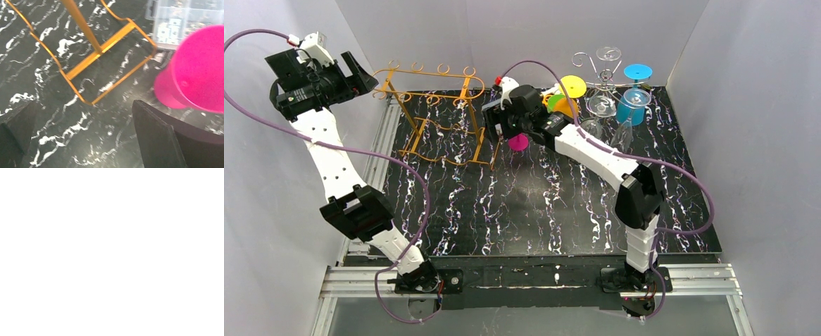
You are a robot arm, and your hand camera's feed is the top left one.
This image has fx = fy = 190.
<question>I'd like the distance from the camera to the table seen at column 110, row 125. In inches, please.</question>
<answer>13.8 inches</answer>
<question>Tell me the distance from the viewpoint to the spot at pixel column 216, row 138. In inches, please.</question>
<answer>3.0 inches</answer>
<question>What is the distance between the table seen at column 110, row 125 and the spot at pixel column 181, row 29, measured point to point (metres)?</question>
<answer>0.211 metres</answer>
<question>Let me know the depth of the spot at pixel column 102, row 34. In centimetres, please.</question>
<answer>37.7 centimetres</answer>
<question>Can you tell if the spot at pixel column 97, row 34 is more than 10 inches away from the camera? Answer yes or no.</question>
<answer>Yes</answer>
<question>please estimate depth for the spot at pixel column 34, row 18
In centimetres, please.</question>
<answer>39.6 centimetres</answer>
